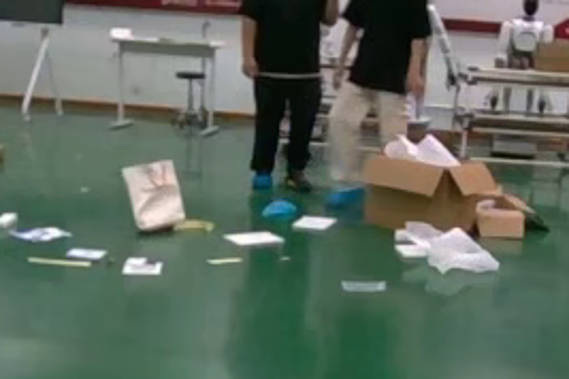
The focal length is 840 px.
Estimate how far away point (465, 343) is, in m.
3.067
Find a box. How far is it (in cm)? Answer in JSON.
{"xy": [403, 190], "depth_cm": 430.1}
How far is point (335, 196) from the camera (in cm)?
486.8
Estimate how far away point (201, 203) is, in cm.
462.0
